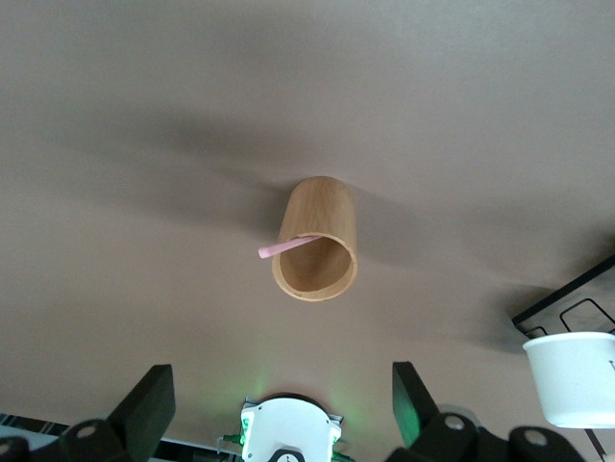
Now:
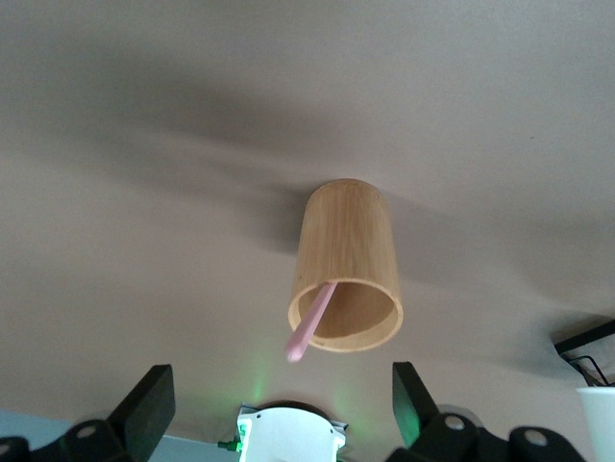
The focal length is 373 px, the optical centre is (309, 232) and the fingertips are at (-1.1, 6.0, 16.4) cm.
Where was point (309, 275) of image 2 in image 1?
[285, 236]
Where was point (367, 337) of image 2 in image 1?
[334, 288]
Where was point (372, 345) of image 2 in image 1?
[337, 293]
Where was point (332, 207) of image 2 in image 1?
[306, 194]
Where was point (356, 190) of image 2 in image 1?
[326, 182]
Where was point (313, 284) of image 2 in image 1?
[288, 239]
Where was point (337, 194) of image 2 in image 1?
[310, 186]
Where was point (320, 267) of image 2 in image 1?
[293, 229]
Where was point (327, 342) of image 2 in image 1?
[303, 294]
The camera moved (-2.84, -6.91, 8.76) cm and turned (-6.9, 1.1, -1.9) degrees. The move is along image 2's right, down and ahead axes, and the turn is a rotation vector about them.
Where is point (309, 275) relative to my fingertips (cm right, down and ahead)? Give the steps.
Same point in image 1: (285, 236)
Lens distortion: small
Without the rotation = (285, 236) rotated by (6.9, -1.1, 1.9) degrees = (278, 190)
Shift in y = 190 - 275 = -85 px
Pixels from centre = 190 - 232 = -42 px
Depth = (focal length × move down - pixels from centre × move ahead) / shift = (373 × (-6.91) - (-42) × 8.76) / (-85) = (-2577.43 - (-367.92)) / (-85) = -2209.51 / (-85) = 26.0 cm
Right of the camera = (x - centre x) × depth / focal length = (309 - 309) × 26.0 / 373 = 0.0 cm
Down from the camera = (y - centre y) × depth / focal length = (275 - 232) × 26.0 / 373 = 3.0 cm
Offset = (right, down, depth) - fingertips = (0.0, 3.0, 26.0) - (-1.1, 6.0, 16.4) = (1.1, -3.0, 9.6) cm
Would the fingertips close on that exact spot? no
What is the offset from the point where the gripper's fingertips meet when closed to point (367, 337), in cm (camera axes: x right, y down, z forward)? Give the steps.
Same point in image 1: (334, 288)
Lens distortion: small
Without the rotation = (334, 288) rotated by (6.9, -1.1, 1.9) degrees = (325, 243)
Shift in y = 243 - 337 = -94 px
Pixels from centre = 243 - 232 = 11 px
Depth = (focal length × move down - pixels from centre × move ahead) / shift = (373 × (-6.91) - 11 × 8.76) / (-94) = (-2577.43 - 96.36) / (-94) = -2673.79 / (-94) = 28.4 cm
Right of the camera = (x - centre x) × depth / focal length = (367 - 309) × 28.4 / 373 = 4.4 cm
Down from the camera = (y - centre y) × depth / focal length = (337 - 232) × 28.4 / 373 = 8.0 cm
Offset = (right, down, depth) - fingertips = (4.4, 8.0, 28.4) - (-1.1, 6.0, 16.4) = (5.5, 2.0, 12.0) cm
Would the fingertips close on that exact spot? no
